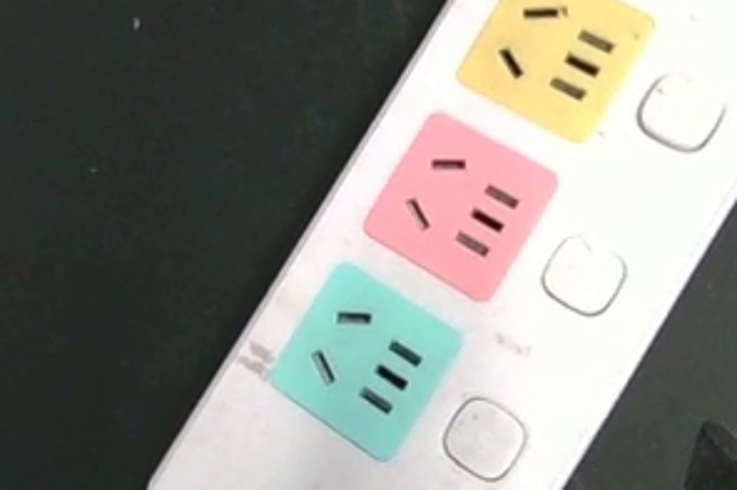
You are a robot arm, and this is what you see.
- If y increases upward from the bottom of the image, is the y of the socket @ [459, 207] minus the y of the yellow outlet @ [558, 46] positive or negative?
- Negative.
- If the white square button @ [586, 274] is nudged a bit to the right in the camera view, does the horizontal gap between it and the teal outlet @ [364, 361] shrink?
- No.
- With the origin at the teal outlet @ [364, 361] and x increasing to the left in the image, is the white square button @ [586, 274]'s x coordinate positive or negative?
- Negative.
- If claim one is that the white square button @ [586, 274] is narrower than the socket and claim two is that the white square button @ [586, 274] is wider than the socket, which is mistaken, claim one or claim two?
- Claim two.
- When sorting by increasing size, is it an error if the socket comes later than the white square button @ [586, 274]?
- No.
